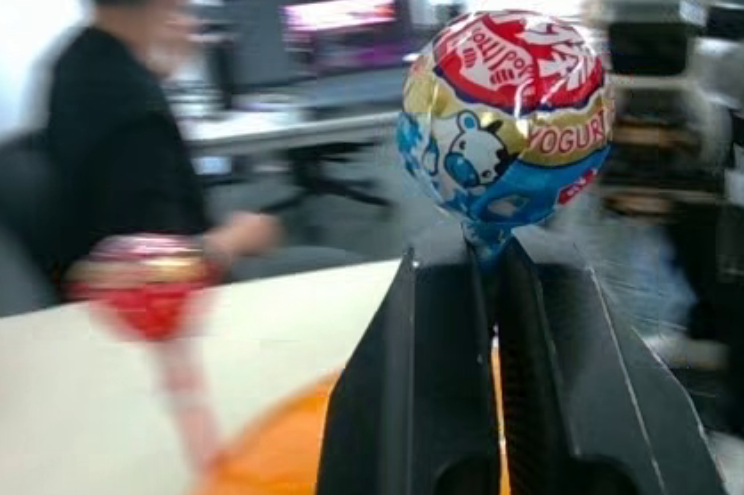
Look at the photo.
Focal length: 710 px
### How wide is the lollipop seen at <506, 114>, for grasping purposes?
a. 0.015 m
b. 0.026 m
b

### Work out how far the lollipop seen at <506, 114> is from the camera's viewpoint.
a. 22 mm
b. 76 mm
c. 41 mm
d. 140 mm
b

